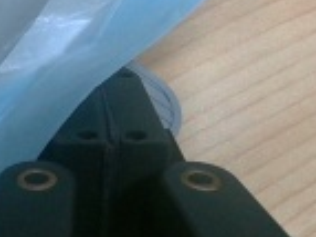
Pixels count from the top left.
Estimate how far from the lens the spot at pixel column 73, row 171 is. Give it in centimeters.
Approx. 7.8 centimeters.
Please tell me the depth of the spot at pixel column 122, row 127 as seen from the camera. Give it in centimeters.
Approx. 8.3 centimeters.
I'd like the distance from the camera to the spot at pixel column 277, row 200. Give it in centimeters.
Approx. 13.8 centimeters.
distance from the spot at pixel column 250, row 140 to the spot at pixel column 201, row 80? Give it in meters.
Approx. 0.023 meters.
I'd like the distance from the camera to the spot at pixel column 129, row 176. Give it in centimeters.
Approx. 8.0 centimeters.
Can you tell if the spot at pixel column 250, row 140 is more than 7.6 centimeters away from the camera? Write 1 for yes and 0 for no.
1
